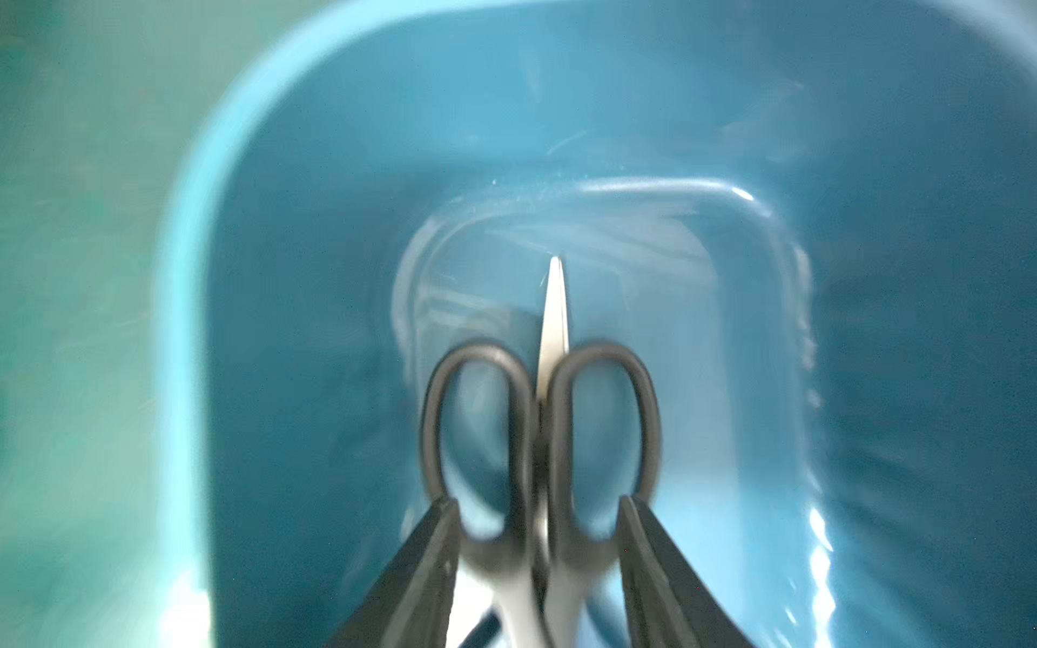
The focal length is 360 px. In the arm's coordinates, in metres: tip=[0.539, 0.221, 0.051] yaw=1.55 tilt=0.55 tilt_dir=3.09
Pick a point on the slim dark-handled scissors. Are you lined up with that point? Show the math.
Slim dark-handled scissors: at (541, 563)
Going straight down, the gripper lands at: (534, 505)
Offset right in the image ≈ 0.002 m
Offset up in the image ≈ -0.016 m
Image right, in the arm's axes = (cos(yaw), sin(yaw)) = (cos(1.55), sin(1.55)) = (0.021, 1.000)
Image up, in the arm's axes = (-sin(yaw), cos(yaw)) = (-1.000, 0.021)
Move = offset right · image right + offset up · image up = 0.002 · (0.021, 1.000) + (-0.016) · (-1.000, 0.021) = (0.016, 0.002) m
Goal = tip + move = (0.539, 0.221) + (0.016, 0.002) = (0.555, 0.223) m
Length of the move = √(0.016² + 0.002²) = 0.016 m
Lined up (within 0.02 m)? 0.016 < 0.02, so yes
